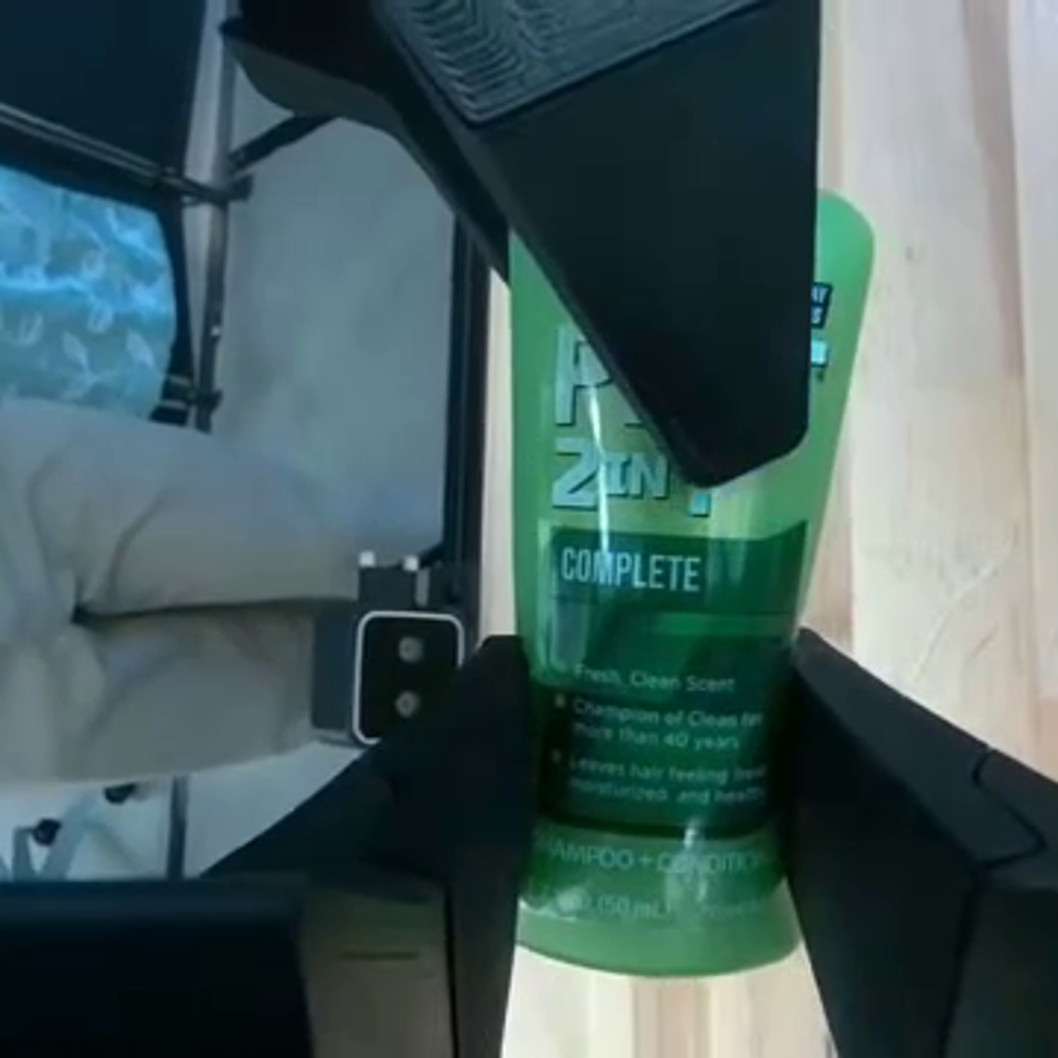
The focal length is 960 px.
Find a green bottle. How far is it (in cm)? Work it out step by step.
Position in the image: (665, 562)
Edge pixels: (518, 584), (806, 584)
Apparent size = 806 - 518 = 288 px
Real size ~ 2.8 cm
Depth = focal length * real size / apparent size = 960 * 2.8 / 288 = 9.3 cm
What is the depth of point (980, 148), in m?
0.252
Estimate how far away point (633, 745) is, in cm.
9.0
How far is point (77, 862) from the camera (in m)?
1.837
